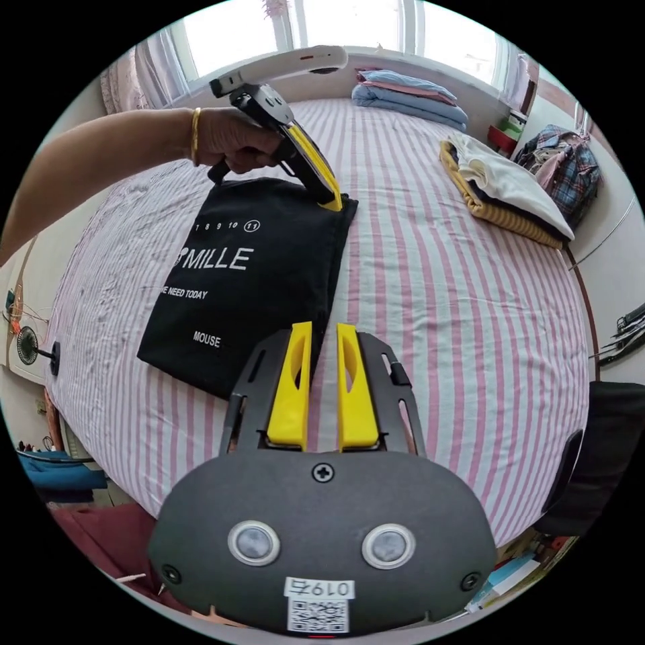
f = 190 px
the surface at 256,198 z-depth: 34.0 centimeters
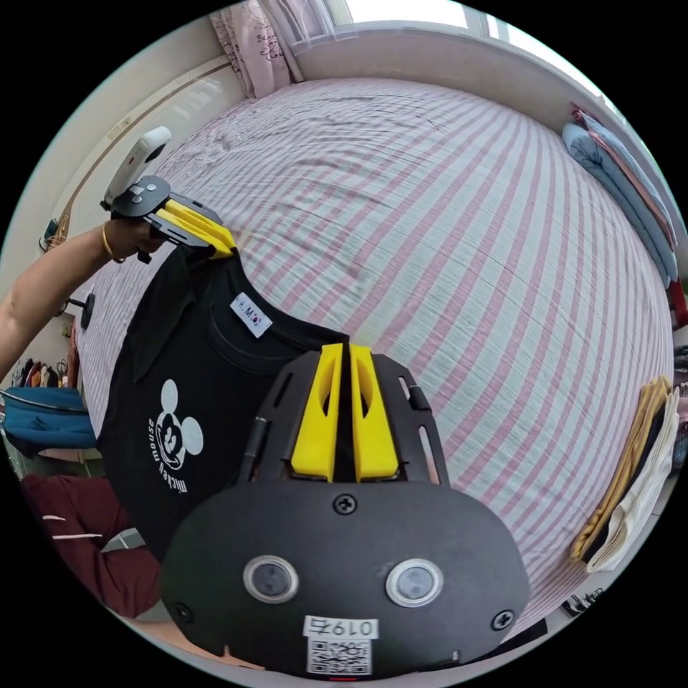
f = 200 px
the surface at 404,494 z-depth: 4.7 centimeters
